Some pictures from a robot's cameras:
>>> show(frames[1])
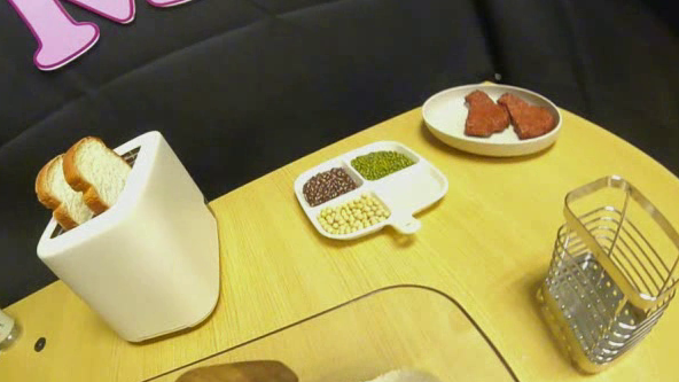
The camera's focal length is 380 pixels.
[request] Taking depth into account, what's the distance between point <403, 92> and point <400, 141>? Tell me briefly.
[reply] Best guess: 25.1 cm.
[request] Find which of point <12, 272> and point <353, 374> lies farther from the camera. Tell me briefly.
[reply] The farther one is point <12, 272>.
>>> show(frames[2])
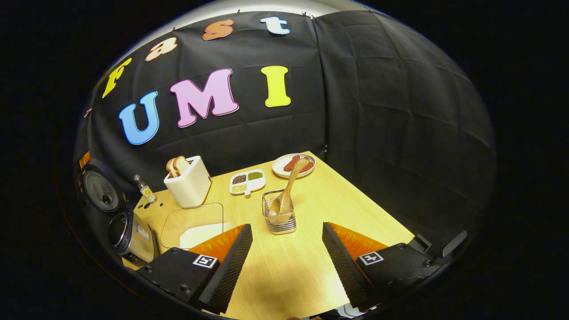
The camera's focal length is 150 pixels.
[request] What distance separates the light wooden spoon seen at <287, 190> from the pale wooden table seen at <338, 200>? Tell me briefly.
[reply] About 19.6 cm apart.
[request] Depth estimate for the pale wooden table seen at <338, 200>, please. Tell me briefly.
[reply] 44.1 cm.
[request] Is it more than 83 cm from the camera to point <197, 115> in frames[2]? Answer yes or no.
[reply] No
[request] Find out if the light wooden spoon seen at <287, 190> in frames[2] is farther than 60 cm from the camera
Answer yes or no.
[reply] No
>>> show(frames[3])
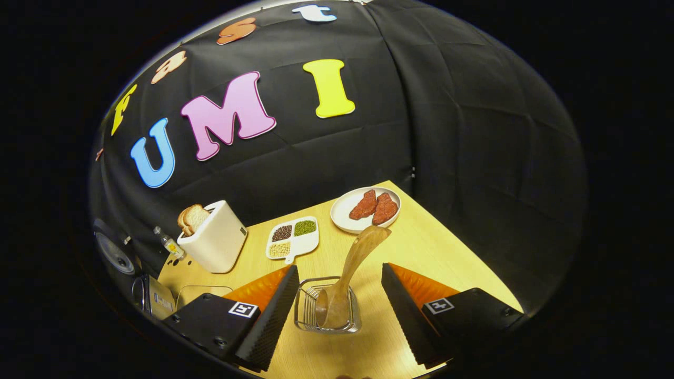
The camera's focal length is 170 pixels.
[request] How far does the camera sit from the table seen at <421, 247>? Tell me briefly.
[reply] That's 31.6 cm.
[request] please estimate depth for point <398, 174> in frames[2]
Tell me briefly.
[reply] Close to 65.3 cm.
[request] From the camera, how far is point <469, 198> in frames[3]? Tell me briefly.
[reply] 58.5 cm.
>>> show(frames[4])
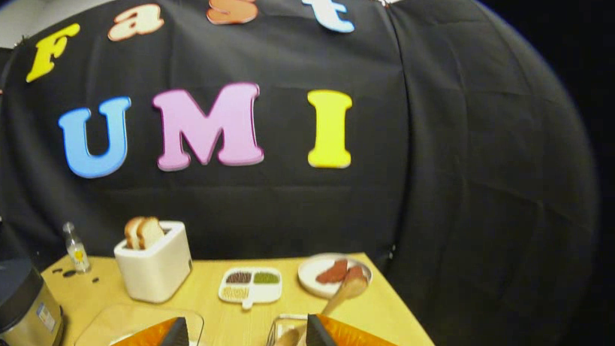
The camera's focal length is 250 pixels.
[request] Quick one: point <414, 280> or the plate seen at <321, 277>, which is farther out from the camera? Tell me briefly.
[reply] The farther one is point <414, 280>.
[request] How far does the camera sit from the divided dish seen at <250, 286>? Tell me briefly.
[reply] 53.8 cm or so.
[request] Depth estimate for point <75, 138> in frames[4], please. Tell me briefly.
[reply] Looks like 54.3 cm.
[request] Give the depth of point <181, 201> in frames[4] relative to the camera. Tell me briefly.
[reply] About 71.0 cm from the camera.
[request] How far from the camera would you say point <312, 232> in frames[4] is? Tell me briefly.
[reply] Estimated at 88.4 cm.
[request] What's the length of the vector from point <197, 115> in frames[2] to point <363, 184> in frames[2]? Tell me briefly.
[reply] 115.6 cm
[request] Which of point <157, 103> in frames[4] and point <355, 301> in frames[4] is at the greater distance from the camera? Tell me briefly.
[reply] My answer is point <157, 103> in frames[4].
